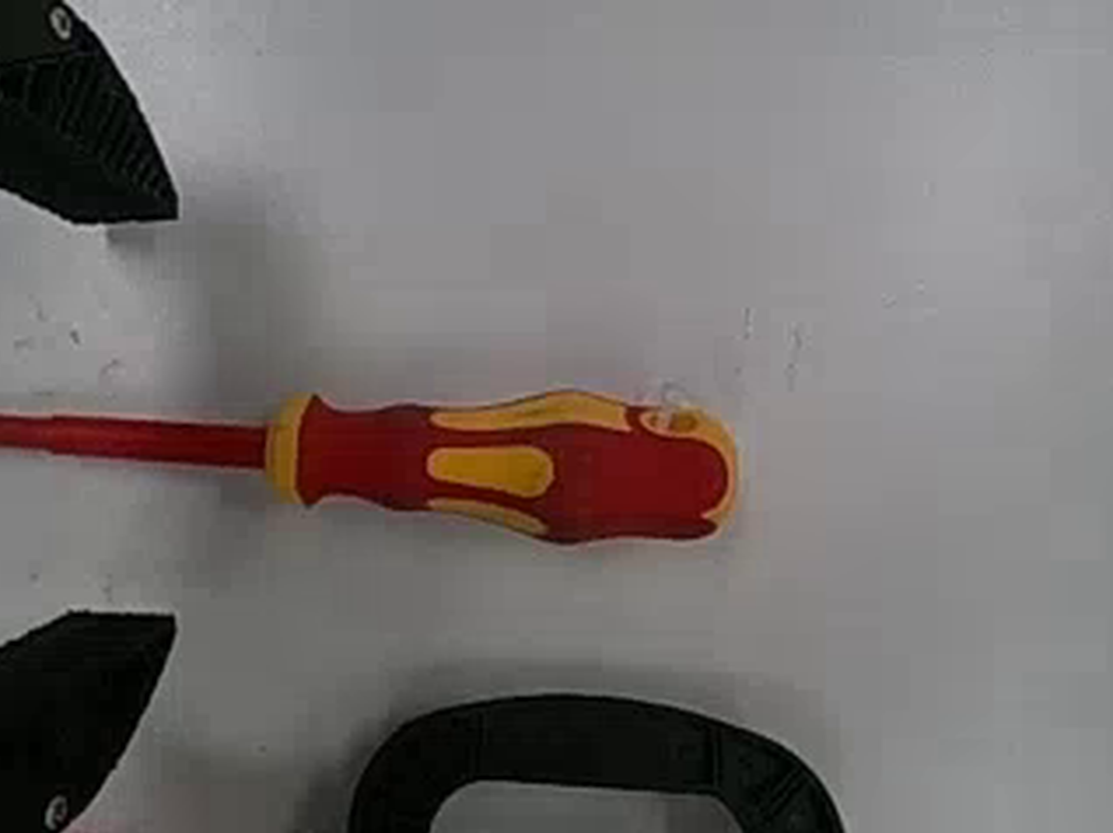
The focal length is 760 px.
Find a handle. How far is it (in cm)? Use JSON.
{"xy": [568, 743], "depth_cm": 17.3}
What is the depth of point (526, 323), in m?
0.185
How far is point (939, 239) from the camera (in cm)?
18.6
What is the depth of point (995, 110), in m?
0.186
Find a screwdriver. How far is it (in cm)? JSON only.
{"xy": [579, 467], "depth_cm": 15.4}
